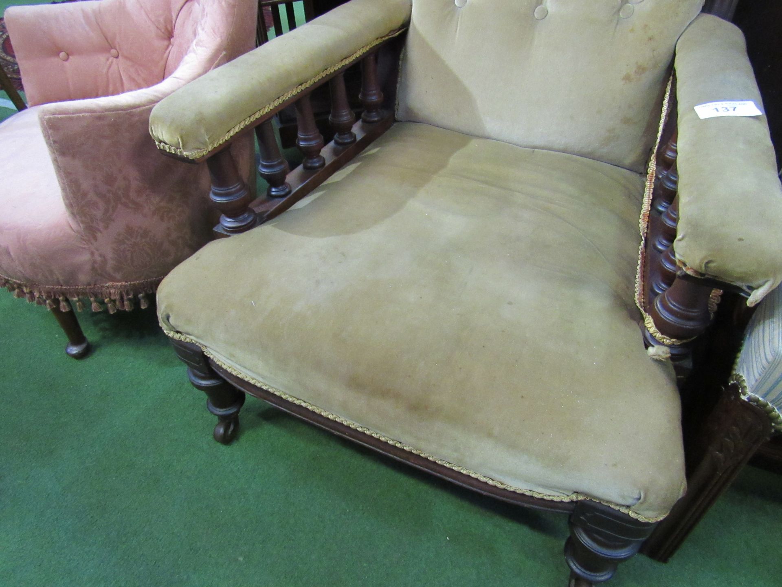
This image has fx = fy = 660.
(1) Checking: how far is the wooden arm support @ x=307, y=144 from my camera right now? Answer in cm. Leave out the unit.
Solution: 95.1
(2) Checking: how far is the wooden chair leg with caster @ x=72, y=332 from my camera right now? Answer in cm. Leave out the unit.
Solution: 112.6
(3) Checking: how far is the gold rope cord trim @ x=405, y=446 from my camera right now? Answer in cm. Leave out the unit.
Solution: 73.4
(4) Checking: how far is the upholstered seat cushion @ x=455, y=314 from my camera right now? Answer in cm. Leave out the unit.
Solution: 73.2
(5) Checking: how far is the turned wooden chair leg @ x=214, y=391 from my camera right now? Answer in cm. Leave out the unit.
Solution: 91.0
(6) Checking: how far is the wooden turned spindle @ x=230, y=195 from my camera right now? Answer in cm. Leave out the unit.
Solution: 83.5
